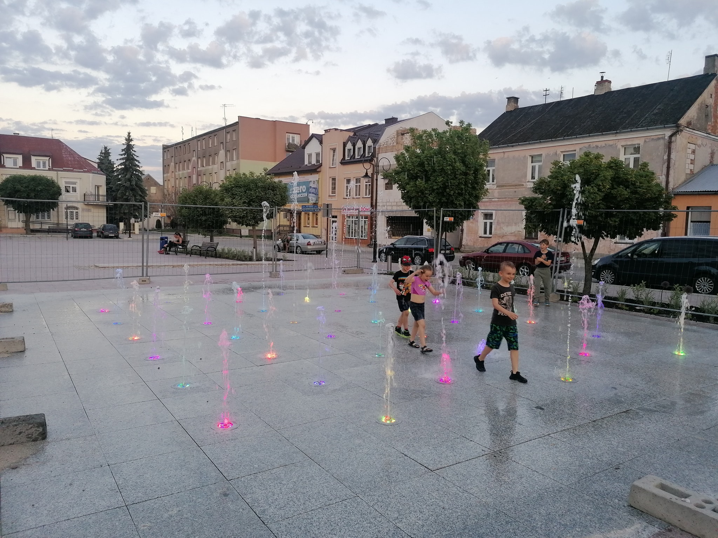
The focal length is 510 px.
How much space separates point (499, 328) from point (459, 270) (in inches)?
493

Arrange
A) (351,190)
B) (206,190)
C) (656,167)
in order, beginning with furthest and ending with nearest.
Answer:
(351,190) → (206,190) → (656,167)

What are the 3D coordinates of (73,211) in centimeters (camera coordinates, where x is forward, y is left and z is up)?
(4469, 2492, 507)

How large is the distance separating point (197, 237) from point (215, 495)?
123ft

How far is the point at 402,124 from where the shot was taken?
40812mm

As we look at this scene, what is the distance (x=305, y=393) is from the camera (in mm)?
5941

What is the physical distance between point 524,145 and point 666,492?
98.6ft

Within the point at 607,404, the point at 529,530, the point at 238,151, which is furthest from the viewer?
the point at 238,151

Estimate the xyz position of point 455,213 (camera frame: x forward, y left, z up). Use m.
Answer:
(25.16, -4.73, 2.73)

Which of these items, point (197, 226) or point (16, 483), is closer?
point (16, 483)

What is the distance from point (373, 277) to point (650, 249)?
8.30 metres

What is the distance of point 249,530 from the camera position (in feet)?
10.9

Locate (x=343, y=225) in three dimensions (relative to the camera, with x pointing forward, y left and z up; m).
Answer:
(42.31, 1.29, 3.58)

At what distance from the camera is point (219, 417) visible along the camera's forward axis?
517 cm

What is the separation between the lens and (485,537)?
332cm

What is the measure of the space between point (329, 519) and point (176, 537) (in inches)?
38.6

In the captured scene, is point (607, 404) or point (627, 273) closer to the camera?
point (607, 404)

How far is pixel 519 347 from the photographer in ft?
27.3

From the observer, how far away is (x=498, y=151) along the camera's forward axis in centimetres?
3253

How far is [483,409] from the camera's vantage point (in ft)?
18.2

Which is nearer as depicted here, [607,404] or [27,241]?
[607,404]

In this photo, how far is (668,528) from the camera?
11.4ft

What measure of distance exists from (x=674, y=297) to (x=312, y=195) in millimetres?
38227
